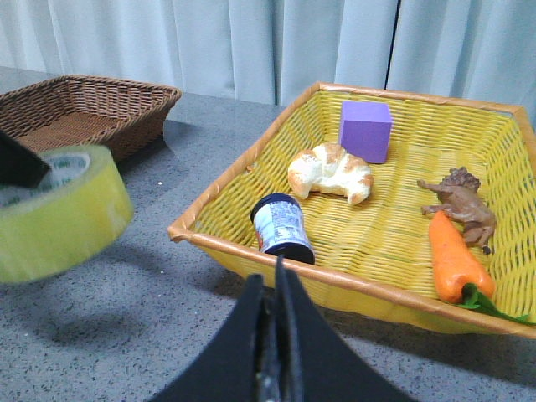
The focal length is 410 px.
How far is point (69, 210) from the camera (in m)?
0.247
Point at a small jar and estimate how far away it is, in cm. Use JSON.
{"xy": [276, 217], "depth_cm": 36.0}
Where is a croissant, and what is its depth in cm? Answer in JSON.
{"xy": [327, 169], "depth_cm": 46.7}
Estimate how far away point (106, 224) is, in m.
0.268
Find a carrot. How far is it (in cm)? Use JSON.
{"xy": [456, 268], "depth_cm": 32.2}
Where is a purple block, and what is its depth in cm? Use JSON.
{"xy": [365, 121], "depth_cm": 50.8}
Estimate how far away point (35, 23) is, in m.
0.899
